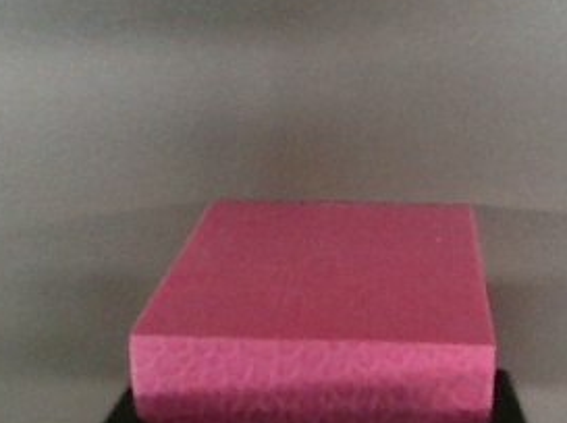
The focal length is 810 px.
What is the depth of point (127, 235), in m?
0.186
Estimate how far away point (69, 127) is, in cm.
18.0
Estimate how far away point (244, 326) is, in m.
0.134
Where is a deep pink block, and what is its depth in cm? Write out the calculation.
Position in the image: (312, 347)
Edges: (138, 404), (489, 404)
Apparent size = 489 - 138 = 351 px
Physical size: about 6.0 cm
Distance from the camera = focal length * physical size / apparent size = 810 * 6.0 / 351 = 13.8 cm
